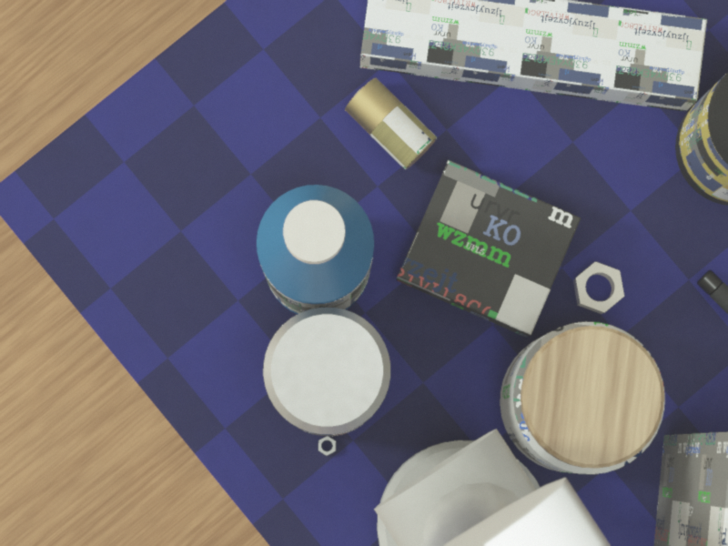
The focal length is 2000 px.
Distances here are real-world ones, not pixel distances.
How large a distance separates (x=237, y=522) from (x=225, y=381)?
74.1cm

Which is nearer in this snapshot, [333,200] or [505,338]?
[333,200]

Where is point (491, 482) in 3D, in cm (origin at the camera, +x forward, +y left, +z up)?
(97.3, -6.2, -10.2)

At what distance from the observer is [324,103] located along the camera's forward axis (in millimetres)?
1167

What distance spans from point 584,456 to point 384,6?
0.28m

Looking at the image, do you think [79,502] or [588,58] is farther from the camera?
[79,502]

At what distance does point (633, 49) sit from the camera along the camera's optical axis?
113.4cm

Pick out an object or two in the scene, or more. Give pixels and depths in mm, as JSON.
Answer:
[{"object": "jar", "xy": [582, 399], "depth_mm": 1042}]

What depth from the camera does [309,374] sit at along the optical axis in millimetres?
1031

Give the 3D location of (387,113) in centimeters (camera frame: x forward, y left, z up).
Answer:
(114.1, -1.3, 9.1)

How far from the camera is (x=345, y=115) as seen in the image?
1167 mm

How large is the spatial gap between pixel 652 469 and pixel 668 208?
0.15 m

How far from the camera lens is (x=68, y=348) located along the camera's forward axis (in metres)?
1.88

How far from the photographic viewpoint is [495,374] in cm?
115.5

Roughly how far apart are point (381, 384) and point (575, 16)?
0.25m

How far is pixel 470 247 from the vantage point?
1.13 meters

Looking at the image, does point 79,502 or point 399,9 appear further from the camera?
point 79,502

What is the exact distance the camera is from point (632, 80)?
113.2 cm
